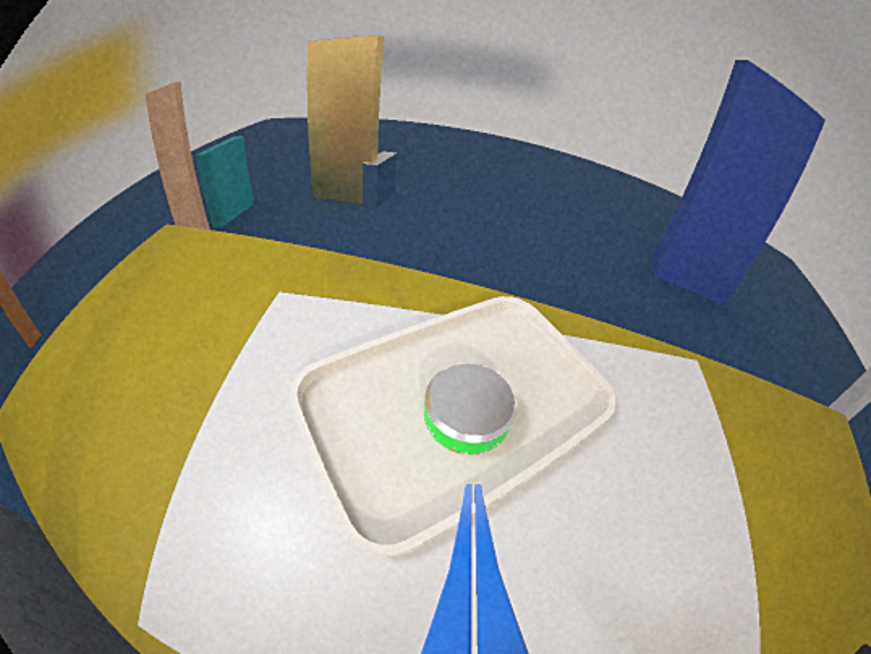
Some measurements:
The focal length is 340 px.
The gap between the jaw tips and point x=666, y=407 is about 35.5 centimeters.
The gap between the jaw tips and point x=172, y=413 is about 35.7 centimeters.
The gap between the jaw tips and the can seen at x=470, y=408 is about 17.4 centimeters.
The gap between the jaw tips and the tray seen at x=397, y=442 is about 19.4 centimeters.
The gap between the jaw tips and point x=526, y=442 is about 20.8 centimeters.
